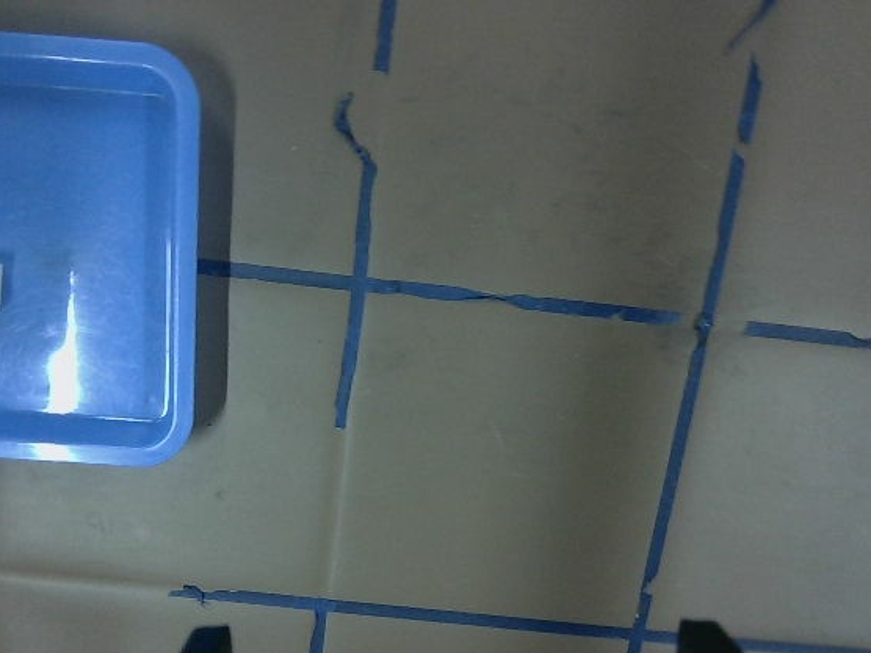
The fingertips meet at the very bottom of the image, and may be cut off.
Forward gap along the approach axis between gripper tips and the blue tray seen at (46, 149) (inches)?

About 13.1 inches

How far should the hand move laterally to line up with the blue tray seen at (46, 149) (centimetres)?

Left 24.0 centimetres

